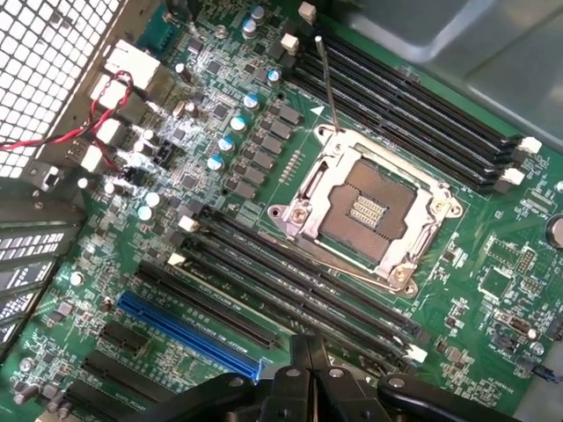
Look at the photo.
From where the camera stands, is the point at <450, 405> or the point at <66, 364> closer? The point at <450, 405>
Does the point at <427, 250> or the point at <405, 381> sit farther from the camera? The point at <427, 250>
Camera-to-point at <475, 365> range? 21.1 centimeters
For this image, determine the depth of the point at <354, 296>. 20.5 centimeters
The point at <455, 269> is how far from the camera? 21.1 centimeters
